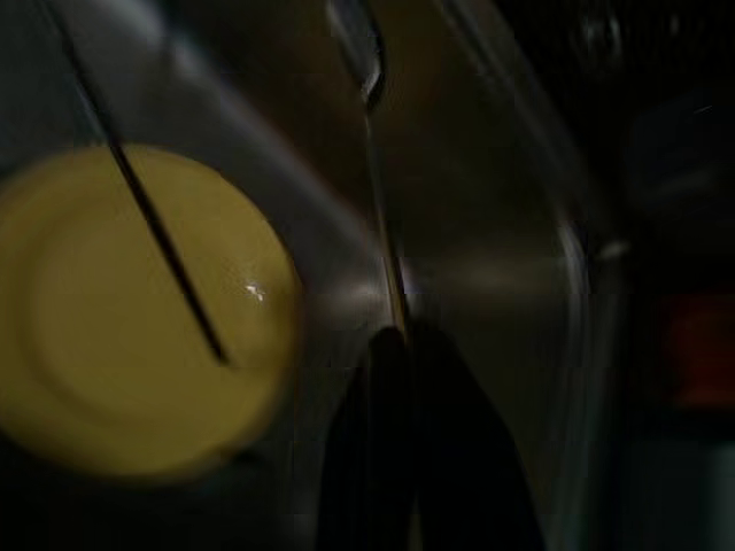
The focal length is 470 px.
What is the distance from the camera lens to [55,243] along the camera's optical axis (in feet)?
0.887

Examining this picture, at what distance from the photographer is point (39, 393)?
243mm

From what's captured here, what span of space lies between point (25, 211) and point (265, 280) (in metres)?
0.148

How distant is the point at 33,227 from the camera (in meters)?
0.266

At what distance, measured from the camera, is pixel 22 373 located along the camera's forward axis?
0.242m

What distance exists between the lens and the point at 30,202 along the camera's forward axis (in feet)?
0.883

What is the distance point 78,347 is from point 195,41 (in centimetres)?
23.5

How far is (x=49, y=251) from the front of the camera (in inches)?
10.54

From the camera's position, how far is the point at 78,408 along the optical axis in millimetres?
250

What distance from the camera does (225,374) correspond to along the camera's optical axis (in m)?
0.303

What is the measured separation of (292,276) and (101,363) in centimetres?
14.1

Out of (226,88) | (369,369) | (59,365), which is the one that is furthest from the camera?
(226,88)

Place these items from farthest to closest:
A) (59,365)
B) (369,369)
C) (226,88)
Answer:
1. (226,88)
2. (59,365)
3. (369,369)

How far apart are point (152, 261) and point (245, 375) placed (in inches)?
3.79

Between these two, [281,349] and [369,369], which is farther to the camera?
[281,349]

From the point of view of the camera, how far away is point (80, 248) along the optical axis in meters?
0.277

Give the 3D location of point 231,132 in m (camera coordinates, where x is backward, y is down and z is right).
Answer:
(-0.379, -0.111, -0.106)

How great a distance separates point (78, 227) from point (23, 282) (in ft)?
0.141

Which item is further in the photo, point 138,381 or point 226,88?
point 226,88

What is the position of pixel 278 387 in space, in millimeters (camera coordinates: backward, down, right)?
(-327, 84, -58)

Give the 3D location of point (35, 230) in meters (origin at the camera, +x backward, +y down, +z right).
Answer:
(-0.266, -0.022, -0.186)

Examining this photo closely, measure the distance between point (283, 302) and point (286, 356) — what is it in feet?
0.129

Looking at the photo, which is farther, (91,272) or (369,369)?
(91,272)
